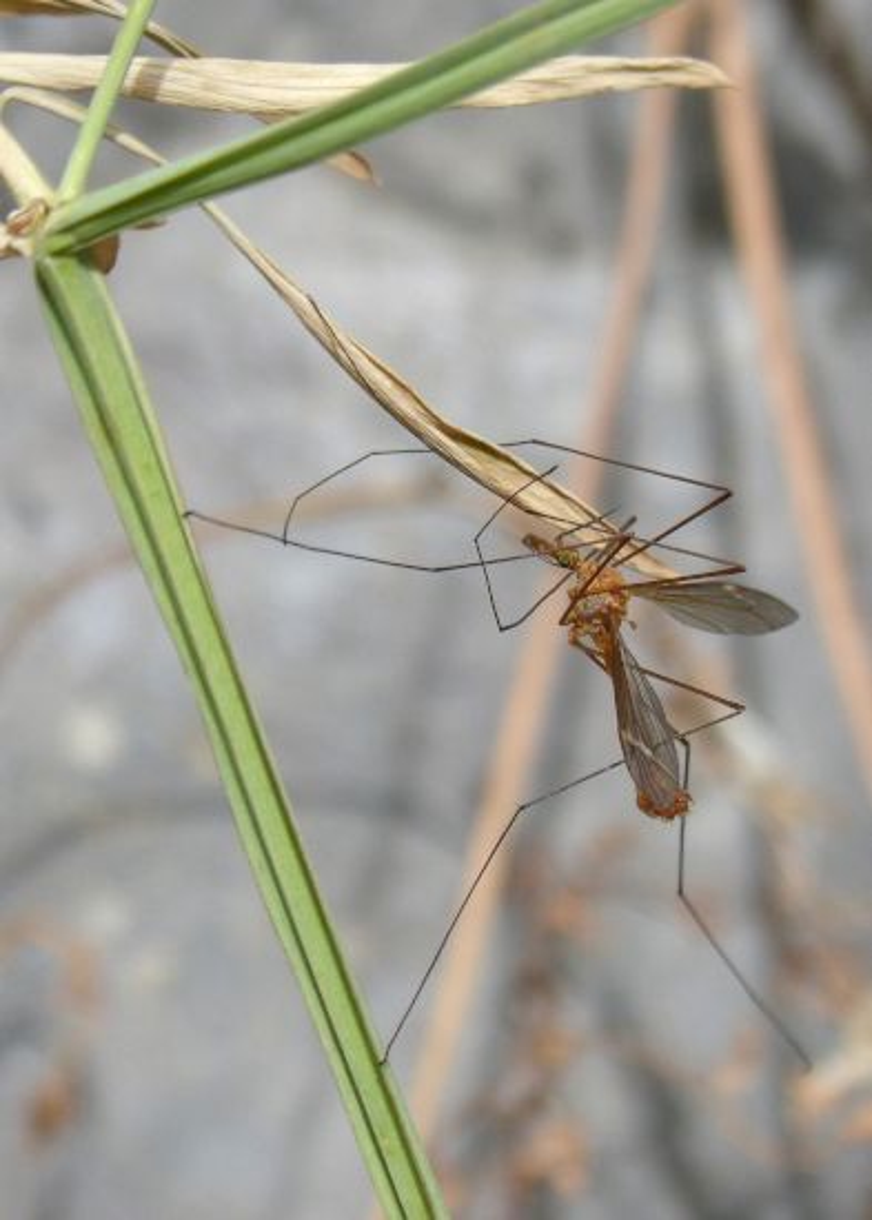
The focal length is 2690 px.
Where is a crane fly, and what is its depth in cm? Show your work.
Pixel: (609, 653)
Endpoints: (507, 444), (808, 1065)
Apparent span = sqrt((808 - 507)^2 + (1065 - 444)^2) = 690 px
Physical span ≈ 5.0 cm
Distance from the camera = focal length * physical span / apparent span = 2690 * 5.0 / 690 = 19.5 cm
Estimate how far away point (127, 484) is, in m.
0.15
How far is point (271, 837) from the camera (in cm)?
14.8
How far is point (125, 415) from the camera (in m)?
0.15
